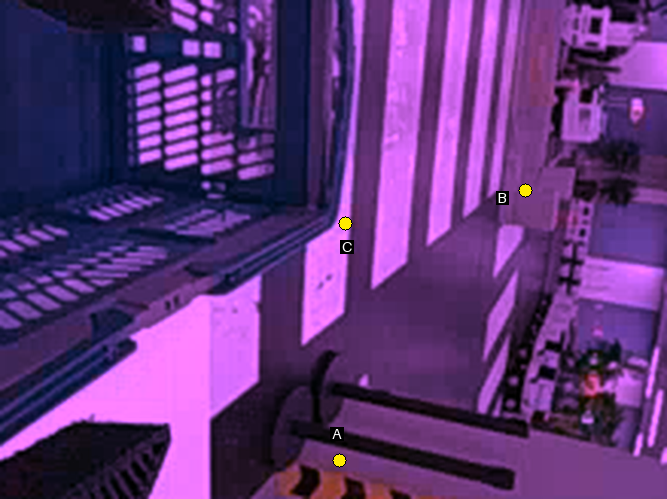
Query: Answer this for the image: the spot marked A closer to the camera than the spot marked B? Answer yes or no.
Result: Yes
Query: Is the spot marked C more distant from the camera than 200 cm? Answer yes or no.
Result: Yes
